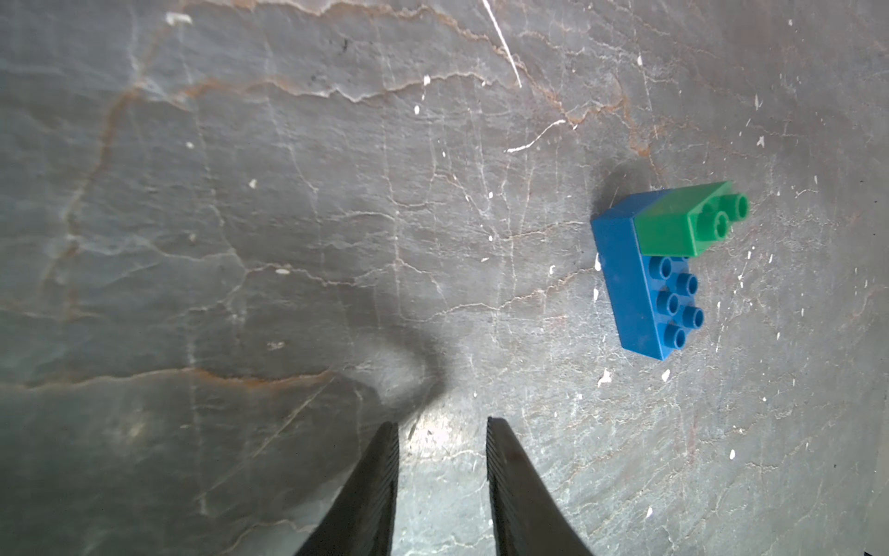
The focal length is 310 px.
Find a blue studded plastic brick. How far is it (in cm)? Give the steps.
Location: (653, 284)
Edges: (607, 287), (688, 267)
Apparent size = √((688 - 607)² + (287 - 267)²) = 83 px
Actual size ≈ 3.6 cm
Distance = focal length × actual size / apparent size = 310 × 3.6 / 83 = 13.4 cm
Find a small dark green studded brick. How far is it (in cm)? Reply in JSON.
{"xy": [690, 218], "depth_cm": 10.6}
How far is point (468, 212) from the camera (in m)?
0.110
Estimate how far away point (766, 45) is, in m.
0.208
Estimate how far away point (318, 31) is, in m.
0.085
